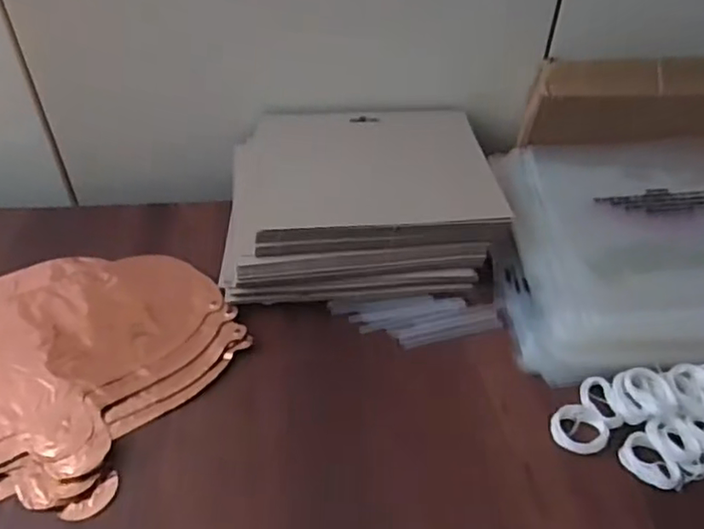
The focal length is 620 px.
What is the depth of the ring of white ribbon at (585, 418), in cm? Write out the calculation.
Edge pixels: (549, 430), (609, 430)
Real span: about 3.9 cm
Span in pixels = 609 - 549 = 60 px
Distance from the camera = focal length * real span / span in pixels = 620 * 3.9 / 60 = 40.3 cm
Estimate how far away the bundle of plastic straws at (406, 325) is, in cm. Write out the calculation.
Edge pixels: (334, 313), (494, 304)
Real span: about 12.2 cm
Span in pixels = sqrt((494 - 334)^2 + (313 - 304)^2) = 160 px
Distance from the camera = focal length * real span / span in pixels = 620 * 12.2 / 160 = 47.3 cm
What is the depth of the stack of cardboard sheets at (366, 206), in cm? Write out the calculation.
Edge pixels: (229, 219), (512, 212)
Real span: about 24.4 cm
Span in pixels = sqrt((512 - 229)^2 + (219 - 212)^2) = 283 px
Distance from the camera = focal length * real span / span in pixels = 620 * 24.4 / 283 = 53.5 cm
